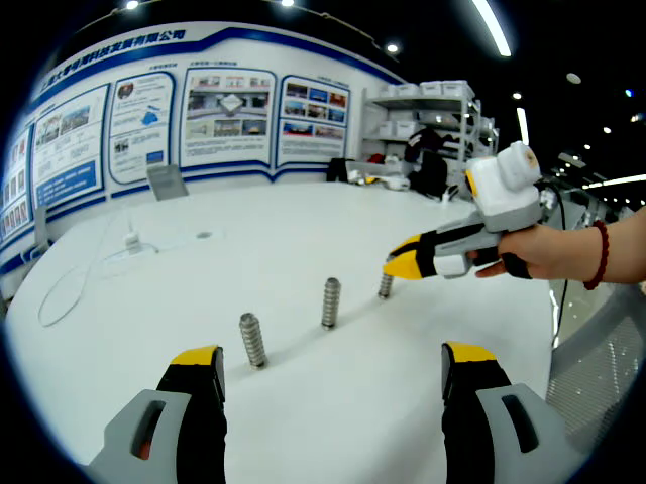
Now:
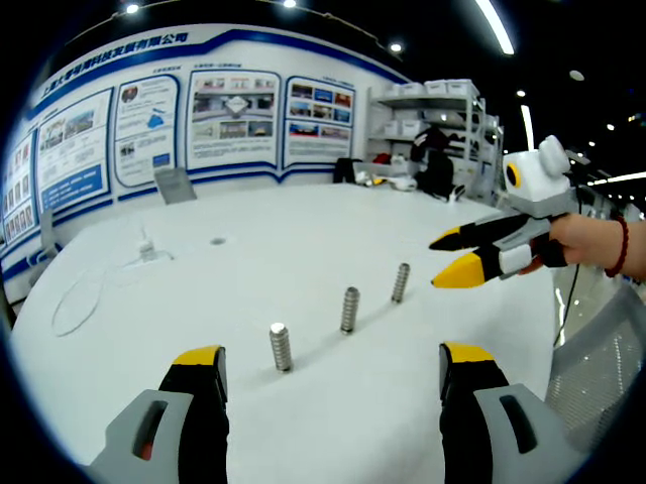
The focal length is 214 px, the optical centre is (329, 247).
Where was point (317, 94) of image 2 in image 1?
[312, 93]
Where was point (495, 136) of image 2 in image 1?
[489, 138]
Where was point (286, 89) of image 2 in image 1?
[281, 88]
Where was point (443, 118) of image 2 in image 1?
[438, 119]
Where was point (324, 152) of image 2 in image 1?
[318, 152]
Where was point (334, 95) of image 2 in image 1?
[329, 95]
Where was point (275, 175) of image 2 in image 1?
[268, 174]
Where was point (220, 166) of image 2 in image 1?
[213, 164]
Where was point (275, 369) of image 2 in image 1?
[248, 364]
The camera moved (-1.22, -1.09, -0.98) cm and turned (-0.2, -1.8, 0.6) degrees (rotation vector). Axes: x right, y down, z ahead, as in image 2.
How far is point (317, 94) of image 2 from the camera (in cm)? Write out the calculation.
Same point in image 1: (312, 93)
Lens distortion: too large to triangulate
Depth: about 201.0 cm
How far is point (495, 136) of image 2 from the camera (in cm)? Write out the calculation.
Same point in image 1: (489, 138)
Lens distortion: too large to triangulate
Depth: about 233.1 cm
